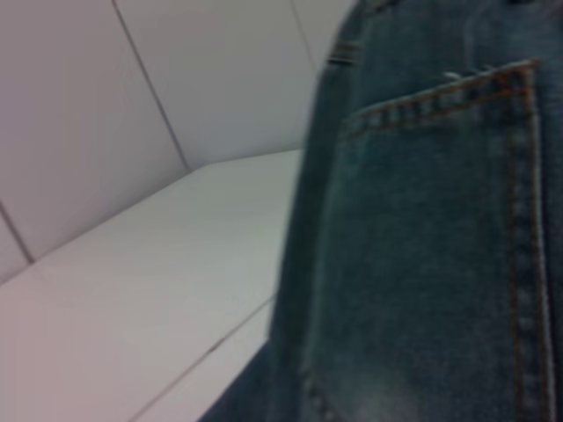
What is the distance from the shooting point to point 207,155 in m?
1.126

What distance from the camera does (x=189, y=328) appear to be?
1.507ft

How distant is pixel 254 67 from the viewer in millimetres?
962

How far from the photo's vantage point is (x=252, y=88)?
98.5 cm

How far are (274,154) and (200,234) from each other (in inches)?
12.48

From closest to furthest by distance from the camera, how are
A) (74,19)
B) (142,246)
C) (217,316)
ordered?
(217,316) < (142,246) < (74,19)

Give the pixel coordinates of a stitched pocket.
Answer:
(449, 220)

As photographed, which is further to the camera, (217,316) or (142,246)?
(142,246)

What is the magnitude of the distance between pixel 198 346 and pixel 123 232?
1.589 ft

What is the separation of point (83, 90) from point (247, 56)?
1.028 ft

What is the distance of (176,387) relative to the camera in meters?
0.384

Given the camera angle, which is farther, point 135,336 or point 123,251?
point 123,251

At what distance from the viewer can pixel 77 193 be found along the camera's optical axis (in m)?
0.977

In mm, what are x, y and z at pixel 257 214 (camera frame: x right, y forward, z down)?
(-24, 681, 2)

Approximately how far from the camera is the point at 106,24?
1.049 m

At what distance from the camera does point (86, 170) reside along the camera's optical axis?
993 millimetres

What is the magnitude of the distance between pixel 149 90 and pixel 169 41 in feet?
0.383

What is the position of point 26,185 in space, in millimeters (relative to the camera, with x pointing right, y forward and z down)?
(-419, 911, -47)
